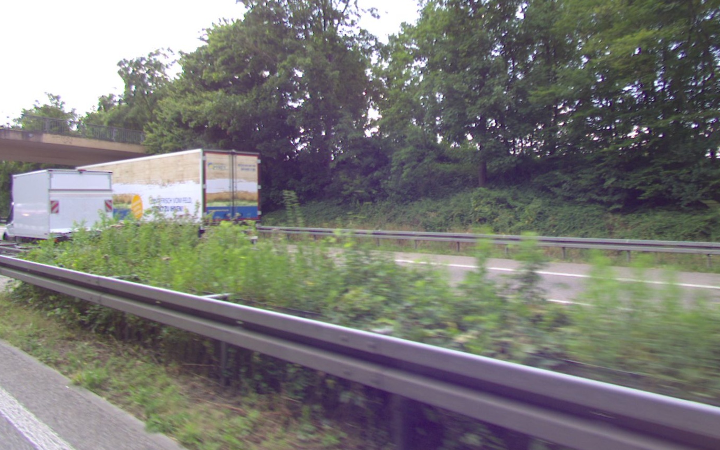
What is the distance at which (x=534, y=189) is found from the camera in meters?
22.5

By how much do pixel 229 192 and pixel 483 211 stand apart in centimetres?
1005

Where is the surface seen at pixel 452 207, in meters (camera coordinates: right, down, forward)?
(4.13, -0.76, 23.16)

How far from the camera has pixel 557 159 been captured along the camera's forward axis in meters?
25.0

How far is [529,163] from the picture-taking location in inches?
907

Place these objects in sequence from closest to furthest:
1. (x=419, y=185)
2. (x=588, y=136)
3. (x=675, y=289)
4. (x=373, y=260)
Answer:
(x=675, y=289), (x=373, y=260), (x=588, y=136), (x=419, y=185)

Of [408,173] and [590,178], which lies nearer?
[590,178]

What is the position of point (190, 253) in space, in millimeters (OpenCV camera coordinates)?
(-2051, 337, 6519)

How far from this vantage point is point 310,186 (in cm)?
3212

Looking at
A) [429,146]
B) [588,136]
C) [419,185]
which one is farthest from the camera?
[429,146]

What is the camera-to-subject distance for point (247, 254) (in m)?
6.71

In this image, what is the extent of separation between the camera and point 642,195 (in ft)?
58.8

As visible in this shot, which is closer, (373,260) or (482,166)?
(373,260)

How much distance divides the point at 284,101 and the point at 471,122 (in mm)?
11442

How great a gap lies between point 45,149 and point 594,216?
107ft

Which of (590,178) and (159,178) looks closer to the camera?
(590,178)

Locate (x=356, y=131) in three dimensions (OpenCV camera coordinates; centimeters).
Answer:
(-15, -515, 2941)

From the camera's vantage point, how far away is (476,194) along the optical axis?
2223 cm

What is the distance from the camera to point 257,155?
65.3ft

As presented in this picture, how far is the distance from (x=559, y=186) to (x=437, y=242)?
6.08m

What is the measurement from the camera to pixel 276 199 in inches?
810

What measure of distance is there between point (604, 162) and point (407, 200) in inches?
382

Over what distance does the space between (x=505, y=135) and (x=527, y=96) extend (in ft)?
6.21
